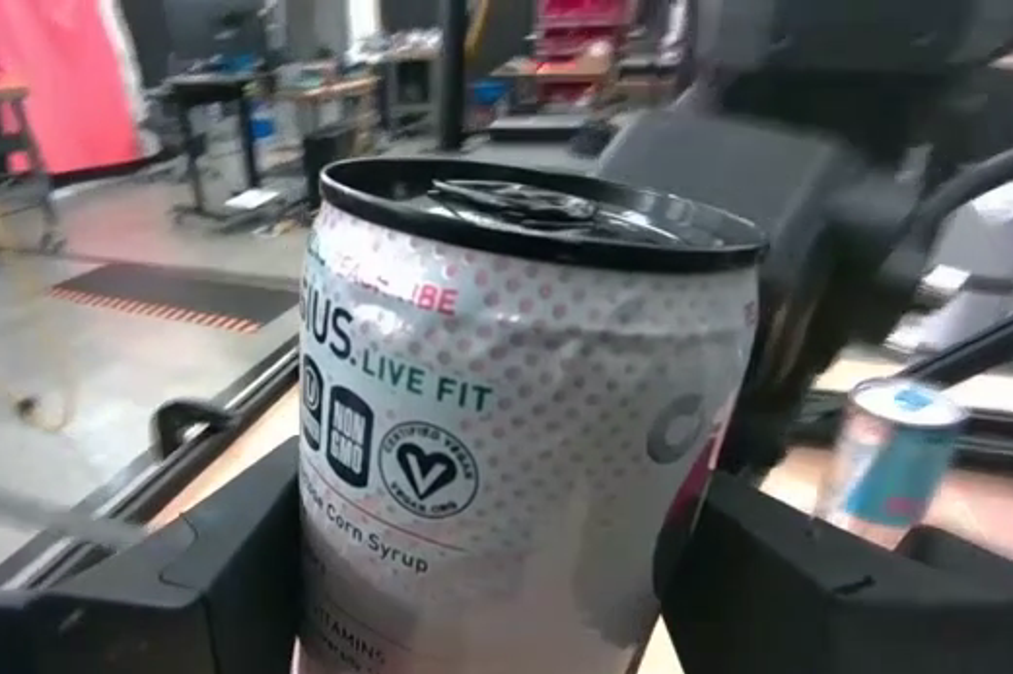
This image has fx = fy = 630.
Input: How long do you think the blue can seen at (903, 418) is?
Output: Best guess, 3.3in.
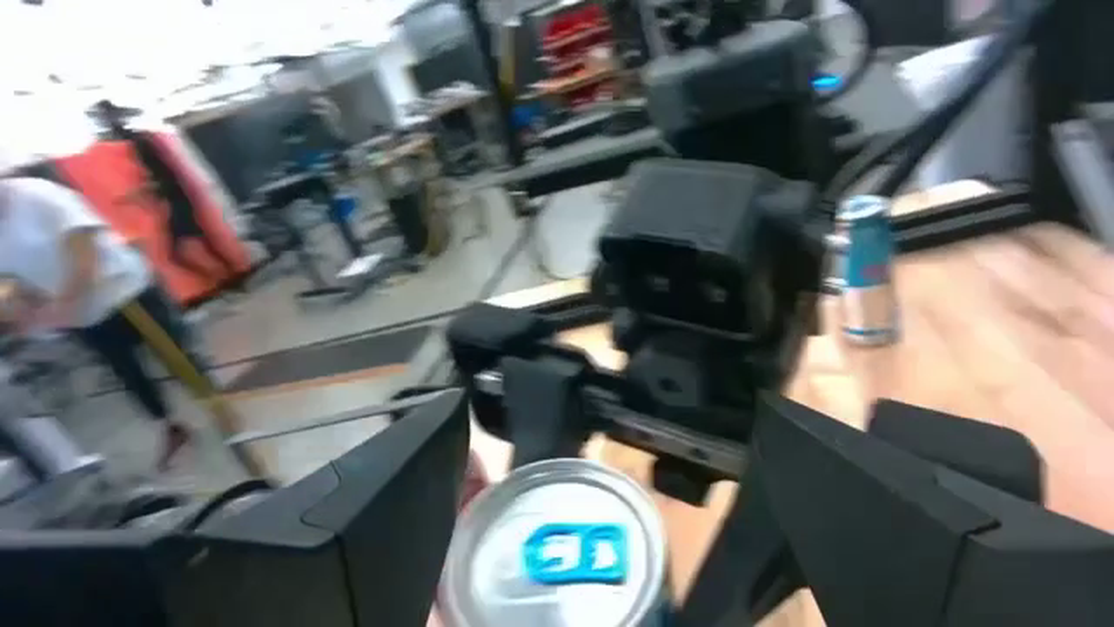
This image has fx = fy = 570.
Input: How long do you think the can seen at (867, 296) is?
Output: Best guess, 5.5in.
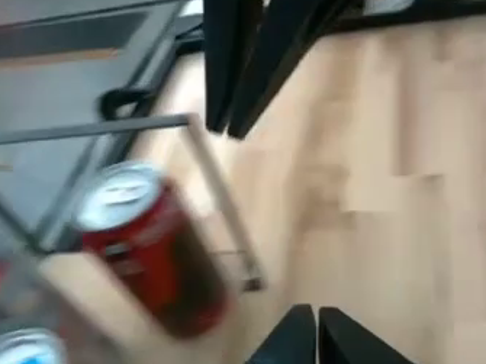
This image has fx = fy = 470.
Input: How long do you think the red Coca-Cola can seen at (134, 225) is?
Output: Best guess, 4.9in.
